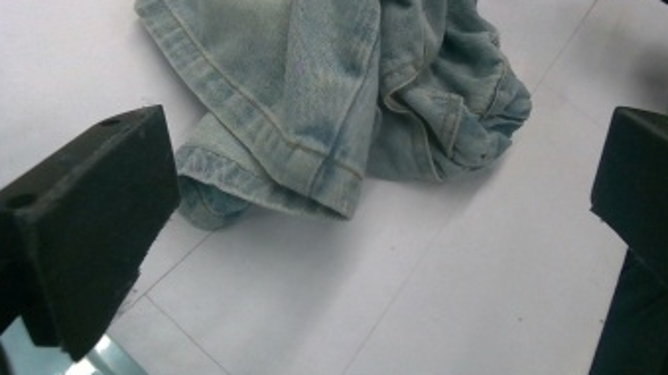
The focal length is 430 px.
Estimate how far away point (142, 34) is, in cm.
26.5
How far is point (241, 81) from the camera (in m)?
0.216
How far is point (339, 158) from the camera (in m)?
0.172
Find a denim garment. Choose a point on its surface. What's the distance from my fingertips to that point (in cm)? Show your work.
Where the fingertips would meet: at (377, 143), depth ≈ 10.8 cm
Denim garment: at (328, 42), depth ≈ 19.0 cm
Ahead = object depth − fingertip depth = 19.0 − 10.8 = 8.2 cm
Right of the fingertips ≈ -1.8 cm
Down from the fingertips ≈ -4.8 cm
Straight-line distance = √(ahead² + right² + down²) = √(8.2² + (-1.8)² + (-4.8)²) = 9.7 cm
